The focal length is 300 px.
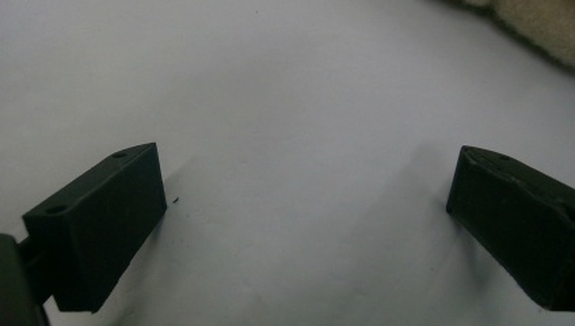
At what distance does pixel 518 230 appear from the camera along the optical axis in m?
0.063

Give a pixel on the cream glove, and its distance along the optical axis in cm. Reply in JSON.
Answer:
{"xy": [541, 26], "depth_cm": 12.3}

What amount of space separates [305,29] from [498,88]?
3.32 inches

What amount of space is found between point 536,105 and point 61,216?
0.158 m

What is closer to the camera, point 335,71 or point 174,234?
point 174,234

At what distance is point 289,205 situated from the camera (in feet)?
0.320

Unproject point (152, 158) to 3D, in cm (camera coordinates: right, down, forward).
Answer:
(-3.7, -0.1, 8.0)

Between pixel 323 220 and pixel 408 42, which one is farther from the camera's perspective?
pixel 408 42

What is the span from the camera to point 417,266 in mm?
91

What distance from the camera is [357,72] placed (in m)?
0.121

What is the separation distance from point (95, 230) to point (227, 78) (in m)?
0.076

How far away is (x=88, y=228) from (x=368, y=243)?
75 millimetres

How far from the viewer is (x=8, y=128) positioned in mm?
107

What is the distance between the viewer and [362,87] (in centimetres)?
11.8

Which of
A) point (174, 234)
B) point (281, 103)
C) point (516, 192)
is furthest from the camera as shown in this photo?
point (281, 103)

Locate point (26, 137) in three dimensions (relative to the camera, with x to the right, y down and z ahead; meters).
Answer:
(-0.094, -0.009, 0.105)

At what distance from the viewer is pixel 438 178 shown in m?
0.103

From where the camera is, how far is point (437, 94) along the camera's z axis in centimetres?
11.8
